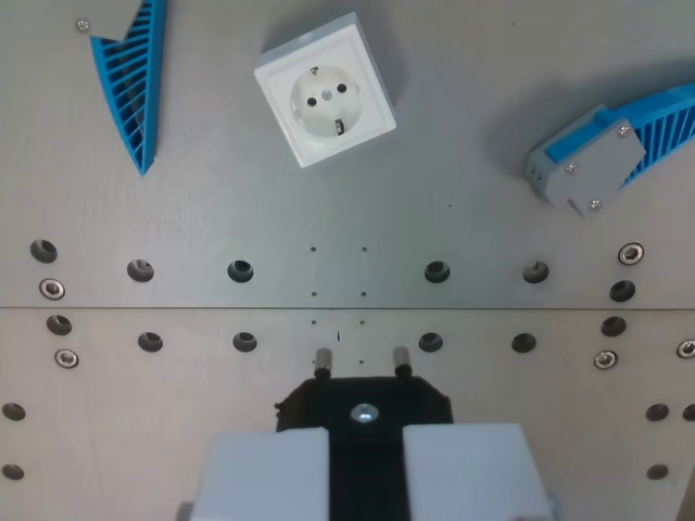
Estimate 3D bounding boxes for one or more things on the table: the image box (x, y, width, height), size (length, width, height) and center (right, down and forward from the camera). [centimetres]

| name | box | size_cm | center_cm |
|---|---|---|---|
| white power socket | [255, 13, 141, 154] | [6.3, 6.1, 5.2] | [-1.2, -10.2, 38.6] |

